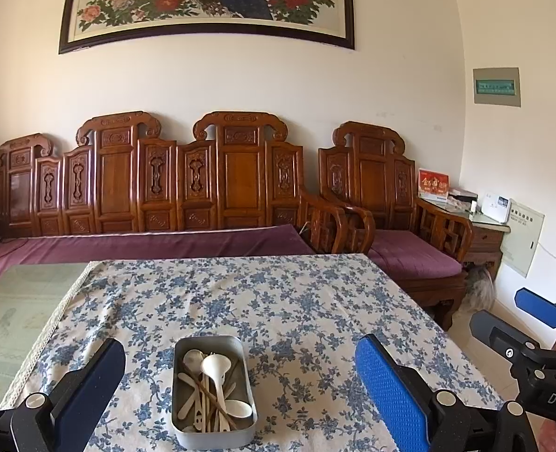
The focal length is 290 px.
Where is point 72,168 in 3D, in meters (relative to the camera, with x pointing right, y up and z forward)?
(-1.163, 0.372, 1.325)

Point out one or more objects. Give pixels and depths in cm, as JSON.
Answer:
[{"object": "blue-flowered tablecloth", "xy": [288, 305], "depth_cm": 70.1}, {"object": "grey metal tin", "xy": [212, 434], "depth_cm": 29.7}]

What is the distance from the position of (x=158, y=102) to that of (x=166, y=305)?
1.239 meters

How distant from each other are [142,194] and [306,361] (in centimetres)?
129.1

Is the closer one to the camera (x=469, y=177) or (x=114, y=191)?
(x=114, y=191)

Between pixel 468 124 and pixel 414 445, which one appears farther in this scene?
pixel 468 124

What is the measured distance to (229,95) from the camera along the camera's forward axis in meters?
1.491

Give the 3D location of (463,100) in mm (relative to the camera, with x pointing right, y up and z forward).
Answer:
(1510, 1038, 1789)

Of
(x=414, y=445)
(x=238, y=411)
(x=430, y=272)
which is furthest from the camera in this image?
(x=430, y=272)

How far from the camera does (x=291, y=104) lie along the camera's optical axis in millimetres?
1577

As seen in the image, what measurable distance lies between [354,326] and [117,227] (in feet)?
4.391

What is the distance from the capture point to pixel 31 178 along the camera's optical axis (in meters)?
1.256

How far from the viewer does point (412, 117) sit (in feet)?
5.720

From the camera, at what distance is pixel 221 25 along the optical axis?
133.5cm

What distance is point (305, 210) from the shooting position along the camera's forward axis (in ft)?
5.187

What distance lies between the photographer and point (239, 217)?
156.1 centimetres

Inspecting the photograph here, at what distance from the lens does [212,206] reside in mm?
1522

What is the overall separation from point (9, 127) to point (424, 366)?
92.02 inches
